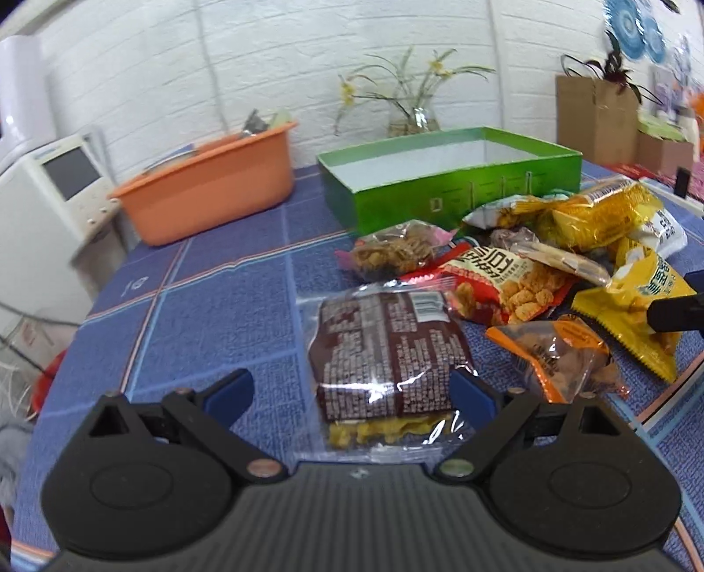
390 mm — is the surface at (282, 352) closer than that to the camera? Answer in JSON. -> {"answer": true}
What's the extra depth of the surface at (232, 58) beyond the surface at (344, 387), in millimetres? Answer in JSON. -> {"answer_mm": 358}
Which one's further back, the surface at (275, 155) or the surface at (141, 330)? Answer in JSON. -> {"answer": "surface at (275, 155)"}
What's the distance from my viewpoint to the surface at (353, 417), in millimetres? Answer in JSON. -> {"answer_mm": 145}
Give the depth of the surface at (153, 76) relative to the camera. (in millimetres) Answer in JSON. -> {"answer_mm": 472}
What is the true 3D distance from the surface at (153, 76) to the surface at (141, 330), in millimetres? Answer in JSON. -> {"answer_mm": 577}
